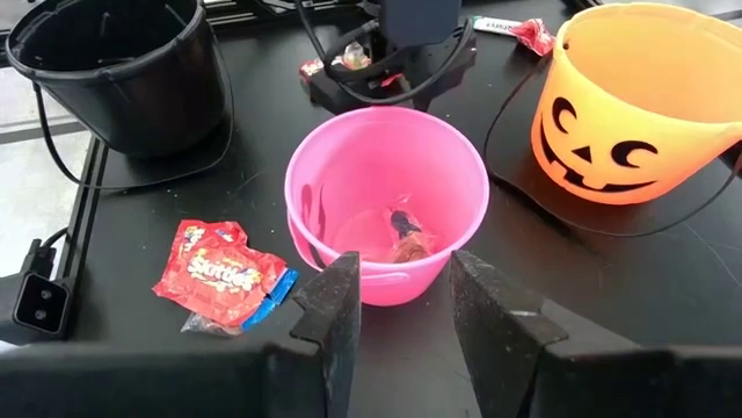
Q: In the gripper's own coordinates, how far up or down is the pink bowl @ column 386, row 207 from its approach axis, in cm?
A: 7.9 cm down
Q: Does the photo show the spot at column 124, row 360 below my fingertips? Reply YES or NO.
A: YES
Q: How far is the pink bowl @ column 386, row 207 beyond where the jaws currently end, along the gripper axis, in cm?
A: 26.2 cm
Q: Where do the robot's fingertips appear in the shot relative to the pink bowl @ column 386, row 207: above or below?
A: below
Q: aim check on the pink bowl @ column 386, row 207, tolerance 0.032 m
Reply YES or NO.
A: NO
